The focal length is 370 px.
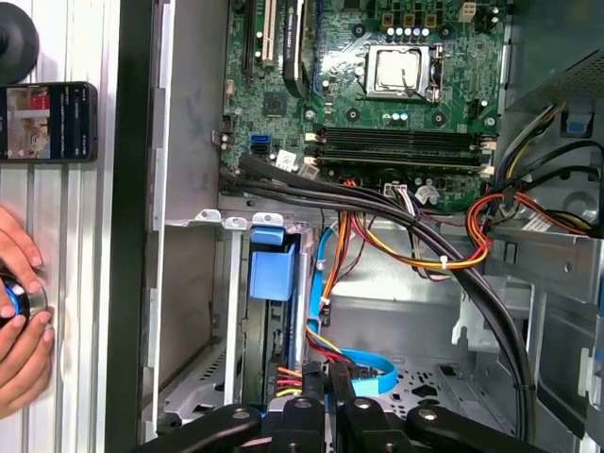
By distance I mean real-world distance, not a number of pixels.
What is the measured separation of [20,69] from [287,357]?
0.403 metres

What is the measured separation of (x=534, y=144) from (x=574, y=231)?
82mm

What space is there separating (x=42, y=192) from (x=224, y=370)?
0.925 feet

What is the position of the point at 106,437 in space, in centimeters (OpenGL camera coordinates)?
(-10.7, -11.3, -20.2)

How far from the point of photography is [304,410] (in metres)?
0.110

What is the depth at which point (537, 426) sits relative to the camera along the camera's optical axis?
0.736 ft

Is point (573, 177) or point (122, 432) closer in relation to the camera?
point (122, 432)

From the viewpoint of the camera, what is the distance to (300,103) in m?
0.338

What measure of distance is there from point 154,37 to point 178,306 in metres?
0.182

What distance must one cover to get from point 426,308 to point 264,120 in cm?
23.0

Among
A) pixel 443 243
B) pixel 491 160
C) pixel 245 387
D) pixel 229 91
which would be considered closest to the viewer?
pixel 245 387

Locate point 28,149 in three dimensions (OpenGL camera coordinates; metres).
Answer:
(-0.278, 0.083, -0.375)

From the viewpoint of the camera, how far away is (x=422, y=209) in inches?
12.71

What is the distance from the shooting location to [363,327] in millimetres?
356

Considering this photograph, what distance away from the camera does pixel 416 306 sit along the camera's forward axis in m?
0.351

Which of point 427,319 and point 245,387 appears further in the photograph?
point 427,319

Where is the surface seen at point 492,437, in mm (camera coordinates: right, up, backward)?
(48, -52, -93)

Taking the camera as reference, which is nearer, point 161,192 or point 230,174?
point 161,192

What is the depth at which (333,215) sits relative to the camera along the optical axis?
1.109ft

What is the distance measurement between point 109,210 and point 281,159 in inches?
8.48

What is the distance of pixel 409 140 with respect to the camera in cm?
32.3

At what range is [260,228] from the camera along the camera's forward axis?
0.674ft

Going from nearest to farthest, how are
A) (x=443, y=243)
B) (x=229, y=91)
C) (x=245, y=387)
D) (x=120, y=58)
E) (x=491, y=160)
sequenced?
(x=120, y=58), (x=245, y=387), (x=443, y=243), (x=491, y=160), (x=229, y=91)
